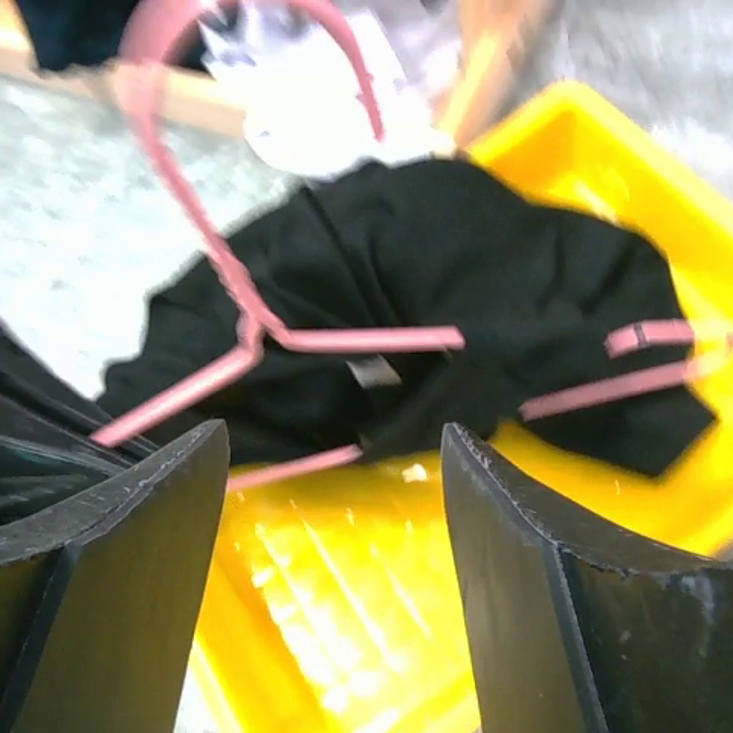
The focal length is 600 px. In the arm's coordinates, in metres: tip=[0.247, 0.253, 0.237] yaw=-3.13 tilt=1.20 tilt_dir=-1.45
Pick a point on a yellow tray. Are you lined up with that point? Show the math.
Yellow tray: pixel (332, 629)
Spot straight below the gripper: (445, 507)
Offset right in the image ≈ -0.070 m
Offset up in the image ≈ -0.071 m
Image right, in the arm's axes = (cos(yaw), sin(yaw)) = (cos(-3.13), sin(-3.13)) = (-1.000, -0.012)
Image up, in the arm's axes = (-sin(yaw), cos(yaw)) = (0.012, -1.000)
Move = offset right * image right + offset up * image up = -0.070 * (-1.000, -0.012) + (-0.071) * (0.012, -1.000) = (0.069, 0.072) m
New position = tip + move = (0.247, 0.253) + (0.069, 0.072) = (0.316, 0.325) m
Length of the move = sqrt(0.069^2 + 0.072^2) = 0.100 m
Lined up (within 0.02 m)? 0.100 >= 0.02, so no
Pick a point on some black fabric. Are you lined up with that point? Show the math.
Black fabric: pixel (426, 243)
Spot straight below the gripper: (445, 507)
Offset right in the image ≈ 0.004 m
Offset up in the image ≈ 0.139 m
Image right, in the arm's axes = (cos(yaw), sin(yaw)) = (cos(-3.13), sin(-3.13)) = (-1.000, -0.012)
Image up, in the arm's axes = (-sin(yaw), cos(yaw)) = (0.012, -1.000)
Move = offset right * image right + offset up * image up = 0.004 * (-1.000, -0.012) + 0.139 * (0.012, -1.000) = (-0.002, -0.139) m
New position = tip + move = (0.247, 0.253) + (-0.002, -0.139) = (0.245, 0.114) m
Length of the move = sqrt((-0.002)^2 + (-0.139)^2) = 0.139 m
Lined up (within 0.02 m)? 0.139 >= 0.02, so no
